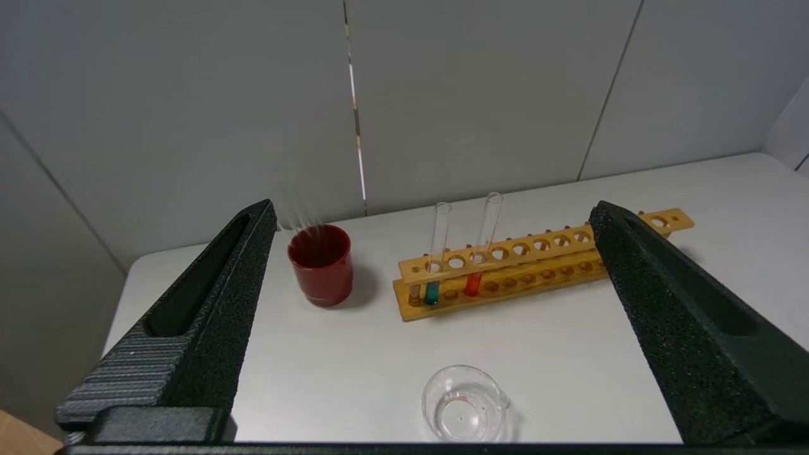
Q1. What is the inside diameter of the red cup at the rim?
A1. 7.2 cm.

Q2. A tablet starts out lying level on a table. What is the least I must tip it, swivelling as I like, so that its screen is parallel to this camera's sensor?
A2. 44°.

